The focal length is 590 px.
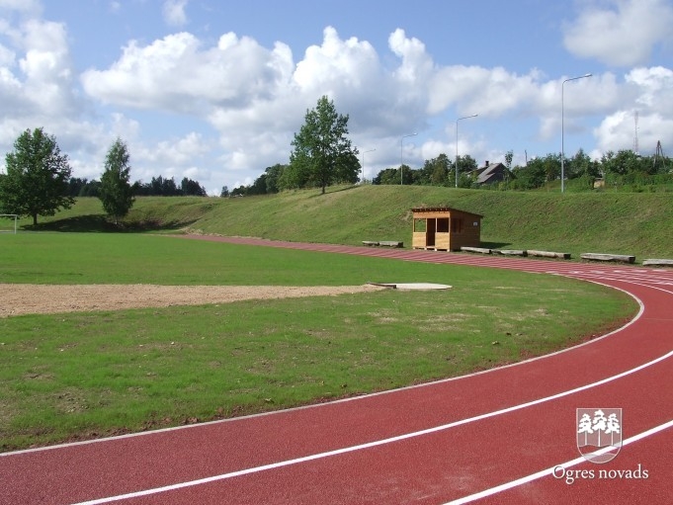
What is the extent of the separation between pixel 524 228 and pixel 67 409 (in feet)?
146

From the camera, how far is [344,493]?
4773mm

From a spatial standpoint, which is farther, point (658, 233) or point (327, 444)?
point (658, 233)

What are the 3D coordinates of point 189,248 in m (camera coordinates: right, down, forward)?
(-10.58, -0.28, 42.54)

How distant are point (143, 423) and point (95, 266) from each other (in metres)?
21.5

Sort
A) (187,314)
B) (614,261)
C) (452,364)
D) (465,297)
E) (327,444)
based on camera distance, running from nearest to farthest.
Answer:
1. (327,444)
2. (452,364)
3. (187,314)
4. (465,297)
5. (614,261)

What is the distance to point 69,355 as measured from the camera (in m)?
9.03

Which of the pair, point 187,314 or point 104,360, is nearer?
point 104,360

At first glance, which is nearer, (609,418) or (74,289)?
(609,418)

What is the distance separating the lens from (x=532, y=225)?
47.2 m

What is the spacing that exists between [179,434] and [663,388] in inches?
255

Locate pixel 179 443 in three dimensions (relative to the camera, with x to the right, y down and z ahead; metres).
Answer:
(-1.57, 1.91, 5.93)

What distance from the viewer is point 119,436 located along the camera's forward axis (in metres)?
6.11

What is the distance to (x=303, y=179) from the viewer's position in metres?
78.7

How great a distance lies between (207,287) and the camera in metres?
19.1

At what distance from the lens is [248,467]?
5.29 m

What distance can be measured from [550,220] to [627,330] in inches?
1424

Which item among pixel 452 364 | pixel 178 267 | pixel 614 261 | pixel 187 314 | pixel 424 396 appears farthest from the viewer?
pixel 614 261

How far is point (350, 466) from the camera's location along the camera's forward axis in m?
5.32

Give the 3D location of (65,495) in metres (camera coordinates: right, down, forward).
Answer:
(-2.15, 1.93, 4.70)

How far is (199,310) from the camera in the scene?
13.7 meters

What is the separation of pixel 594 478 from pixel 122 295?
13714 mm

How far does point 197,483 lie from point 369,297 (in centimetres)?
1202
